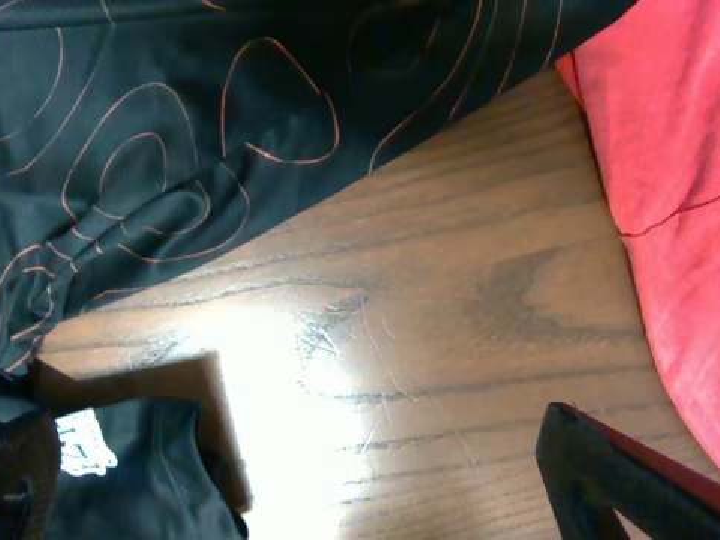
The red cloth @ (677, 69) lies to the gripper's right.
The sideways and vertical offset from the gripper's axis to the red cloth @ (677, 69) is 13.6 centimeters right and 6.4 centimeters up.
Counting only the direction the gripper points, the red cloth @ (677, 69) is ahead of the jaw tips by 11.5 centimeters.
